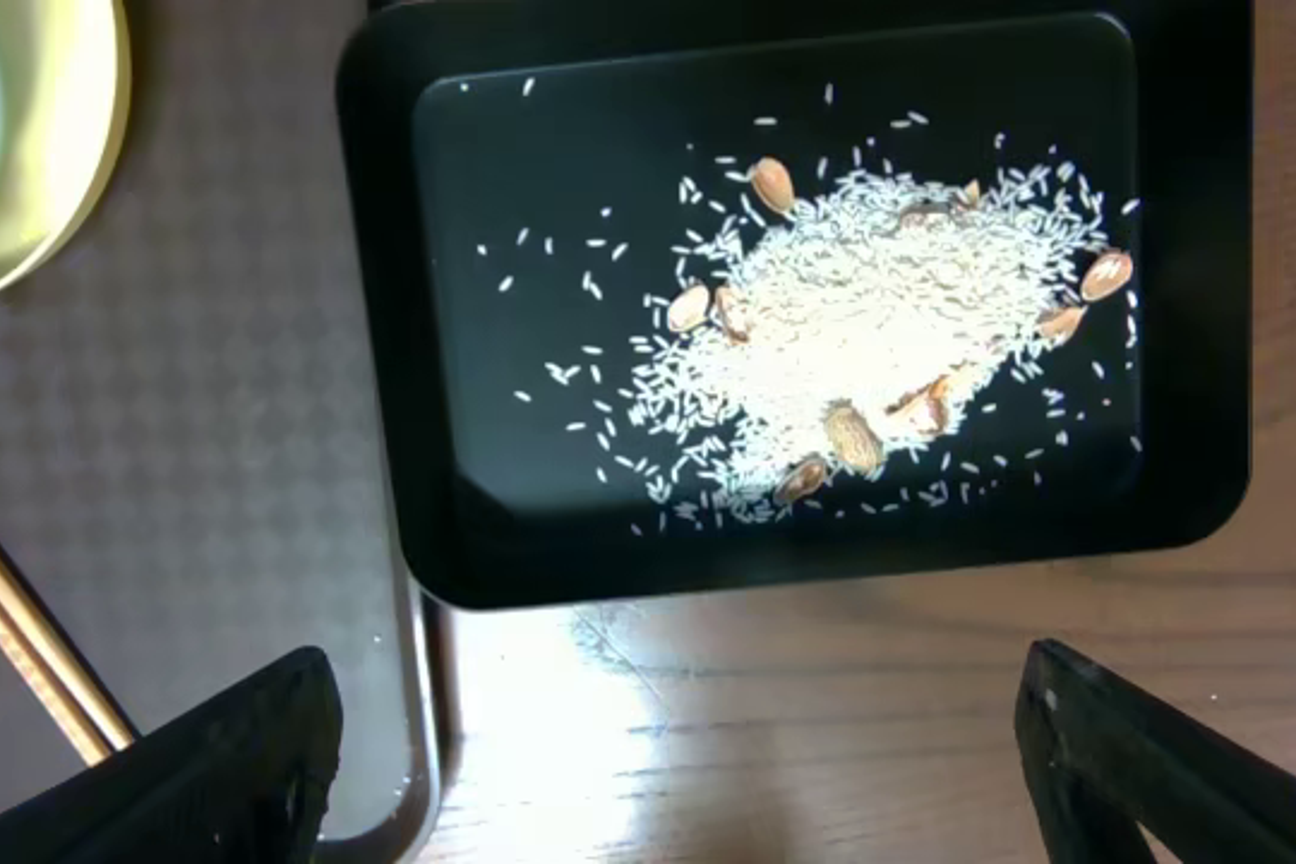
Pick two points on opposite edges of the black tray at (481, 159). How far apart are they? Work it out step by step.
Physical span: about 27.3 cm
Opposite edges: (371, 306), (1249, 292)
Apparent span = sqrt((1249 - 371)^2 + (306 - 292)^2) = 878 px
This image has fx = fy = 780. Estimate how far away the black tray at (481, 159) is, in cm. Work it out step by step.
Distance = focal length * physical span / apparent span = 780 * 27.3 / 878 = 24.3 cm
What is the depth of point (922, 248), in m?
0.265
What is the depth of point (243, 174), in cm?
26.9
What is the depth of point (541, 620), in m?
0.295
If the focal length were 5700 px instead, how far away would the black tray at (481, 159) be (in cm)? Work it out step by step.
Distance = focal length * physical span / apparent span = 5700 * 27.3 / 878 = 177.2 cm
